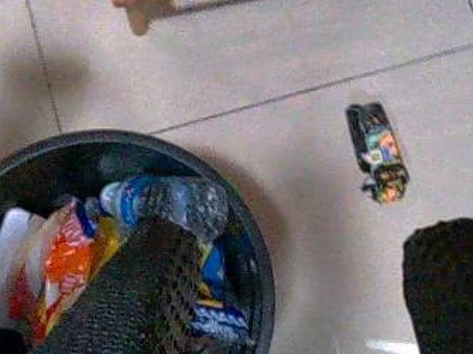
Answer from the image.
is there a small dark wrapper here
yes
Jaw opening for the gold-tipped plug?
I don't see any gold-tipped plug in this image.
